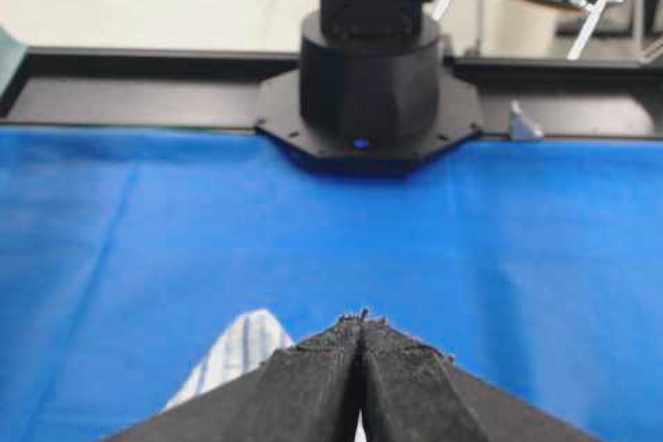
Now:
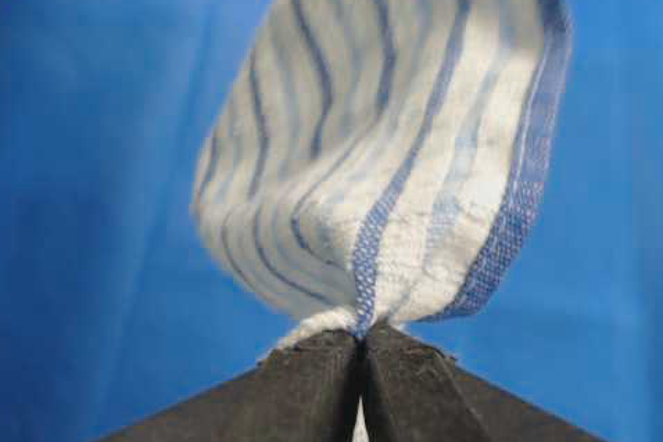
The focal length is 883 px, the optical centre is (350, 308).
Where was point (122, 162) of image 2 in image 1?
[33, 340]
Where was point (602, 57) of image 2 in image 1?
[447, 257]
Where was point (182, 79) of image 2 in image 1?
[92, 278]
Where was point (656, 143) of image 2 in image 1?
[495, 315]
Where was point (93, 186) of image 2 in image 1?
[5, 359]
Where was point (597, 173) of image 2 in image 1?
[448, 338]
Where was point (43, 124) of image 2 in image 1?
out of view
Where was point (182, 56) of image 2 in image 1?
[93, 262]
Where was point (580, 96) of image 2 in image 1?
[431, 284]
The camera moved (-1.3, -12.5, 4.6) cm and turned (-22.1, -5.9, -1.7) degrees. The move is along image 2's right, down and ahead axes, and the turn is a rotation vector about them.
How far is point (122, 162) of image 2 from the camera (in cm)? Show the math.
Match in image 1: (33, 340)
Lens distortion: small
With the camera's turn undone = (33, 340) rotated by (22.1, 5.9, 1.7) degrees = (121, -18)
Parallax in y = -18 - 162 = -180 px
Pixels from centre = -18 - 308 = -326 px
Depth = (focal length * move down - pixels from centre * move ahead) / parallax = (883 * (-12.5) - (-326) * 4.6) / (-180) = (-11037.5 - (-1499.6)) / (-180) = -9537.9 / (-180) = 53.0 cm
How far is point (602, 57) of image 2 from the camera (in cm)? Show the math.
Match in image 1: (447, 257)
Lens distortion: small
With the camera's turn undone = (447, 257) rotated by (22.1, 5.9, 1.7) degrees = (564, -111)
Parallax in y = -111 - 57 = -168 px
Pixels from centre = -111 - 308 = -419 px
Depth = (focal length * move down - pixels from centre * move ahead) / parallax = (883 * (-12.5) - (-419) * 4.6) / (-168) = (-11037.5 - (-1927.4)) / (-168) = -9110.1 / (-168) = 54.2 cm
